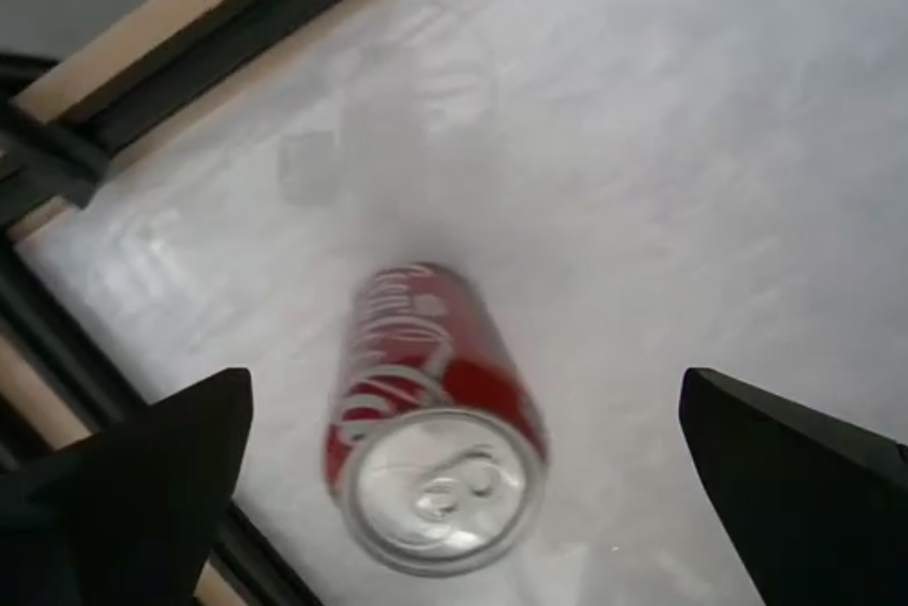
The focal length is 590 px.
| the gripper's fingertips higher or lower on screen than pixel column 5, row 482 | Higher. |
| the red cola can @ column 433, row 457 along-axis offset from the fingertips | 3 centimetres. |
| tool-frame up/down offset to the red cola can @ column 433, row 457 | Down by 4 centimetres. |
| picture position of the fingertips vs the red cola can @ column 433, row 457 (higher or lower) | Higher. |
